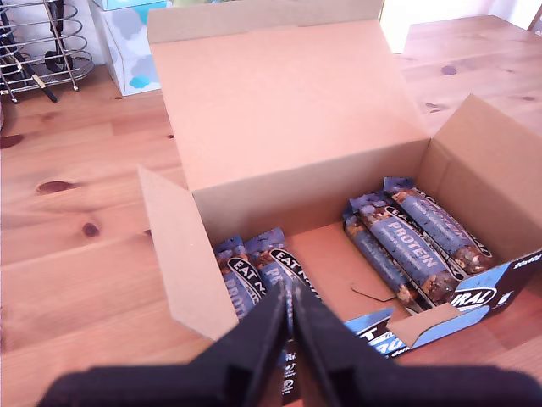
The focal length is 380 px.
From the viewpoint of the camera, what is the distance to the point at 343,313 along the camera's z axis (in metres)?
0.316

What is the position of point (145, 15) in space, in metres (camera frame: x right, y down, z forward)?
(-0.181, -0.264, 0.529)

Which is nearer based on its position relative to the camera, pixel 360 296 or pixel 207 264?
pixel 207 264

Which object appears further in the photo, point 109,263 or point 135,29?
point 135,29

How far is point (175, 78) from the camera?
0.328 m

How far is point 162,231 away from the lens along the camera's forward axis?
9.26 inches

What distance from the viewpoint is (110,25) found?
0.517 m

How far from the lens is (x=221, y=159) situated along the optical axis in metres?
0.310

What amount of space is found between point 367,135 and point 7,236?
354 millimetres

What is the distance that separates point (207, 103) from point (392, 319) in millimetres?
236

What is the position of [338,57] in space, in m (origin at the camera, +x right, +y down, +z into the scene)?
(0.059, -0.145, 0.370)

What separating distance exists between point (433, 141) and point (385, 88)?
0.067 meters

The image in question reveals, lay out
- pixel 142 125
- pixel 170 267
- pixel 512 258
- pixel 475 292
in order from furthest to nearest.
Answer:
1. pixel 142 125
2. pixel 512 258
3. pixel 475 292
4. pixel 170 267

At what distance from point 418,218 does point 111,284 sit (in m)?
0.280

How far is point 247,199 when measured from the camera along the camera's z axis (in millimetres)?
330

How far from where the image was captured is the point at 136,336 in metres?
0.300

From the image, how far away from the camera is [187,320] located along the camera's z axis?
7.55 inches

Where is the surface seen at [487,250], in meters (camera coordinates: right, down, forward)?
(0.178, 0.036, 0.326)

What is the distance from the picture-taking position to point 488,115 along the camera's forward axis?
12.73 inches

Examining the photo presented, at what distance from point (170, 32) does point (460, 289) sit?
1.026ft

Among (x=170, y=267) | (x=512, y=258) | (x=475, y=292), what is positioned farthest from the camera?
(x=512, y=258)

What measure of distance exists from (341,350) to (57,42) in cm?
64.1

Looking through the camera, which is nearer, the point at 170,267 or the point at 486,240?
the point at 170,267
